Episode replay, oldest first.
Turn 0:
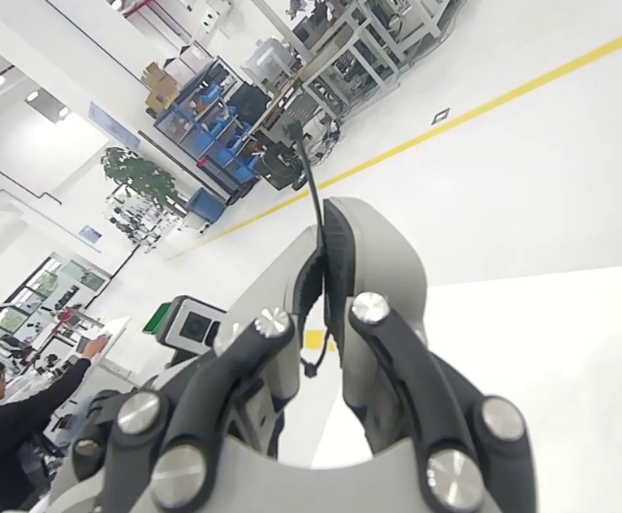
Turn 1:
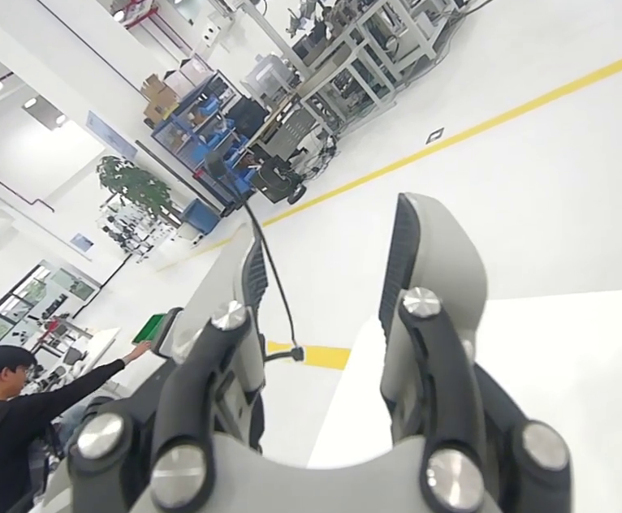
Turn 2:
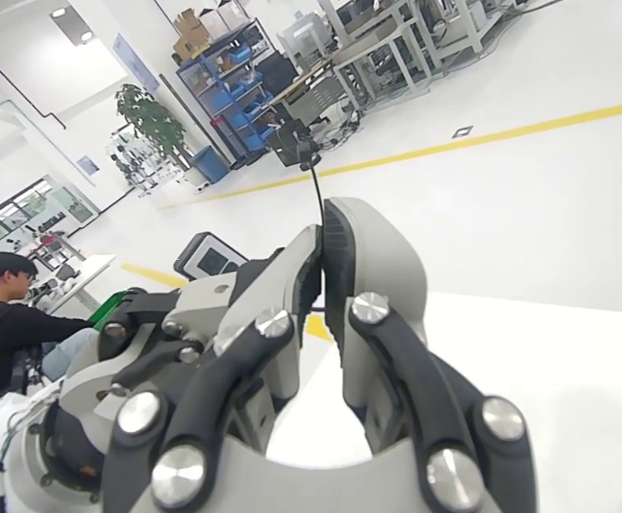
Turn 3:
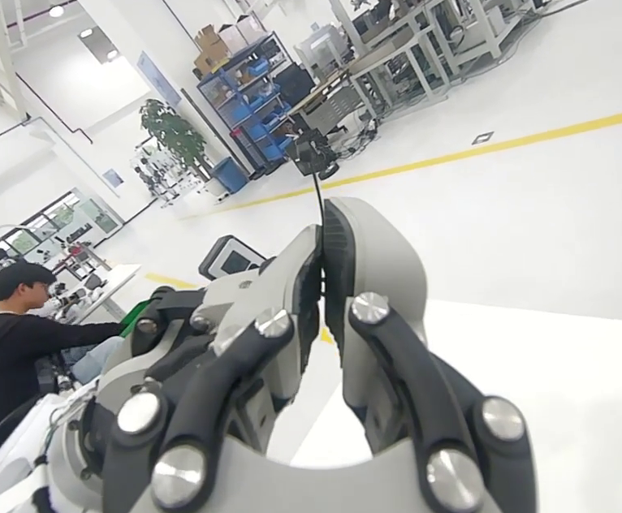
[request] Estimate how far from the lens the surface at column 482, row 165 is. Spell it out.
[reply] seven feet
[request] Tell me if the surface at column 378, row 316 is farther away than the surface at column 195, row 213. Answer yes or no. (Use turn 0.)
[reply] no
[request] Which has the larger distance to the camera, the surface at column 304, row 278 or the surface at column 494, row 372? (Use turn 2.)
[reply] the surface at column 494, row 372
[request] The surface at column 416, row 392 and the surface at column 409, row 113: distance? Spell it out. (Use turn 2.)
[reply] twelve feet
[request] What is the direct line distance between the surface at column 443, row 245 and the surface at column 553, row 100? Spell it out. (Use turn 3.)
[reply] four feet
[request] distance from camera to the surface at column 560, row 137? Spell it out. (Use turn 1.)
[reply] five feet
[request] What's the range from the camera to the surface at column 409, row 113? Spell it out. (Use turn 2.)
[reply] ten feet
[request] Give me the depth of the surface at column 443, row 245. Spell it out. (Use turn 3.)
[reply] six feet
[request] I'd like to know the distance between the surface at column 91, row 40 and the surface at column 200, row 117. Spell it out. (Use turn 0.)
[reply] six feet
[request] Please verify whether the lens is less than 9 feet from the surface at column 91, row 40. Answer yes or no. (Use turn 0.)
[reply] no
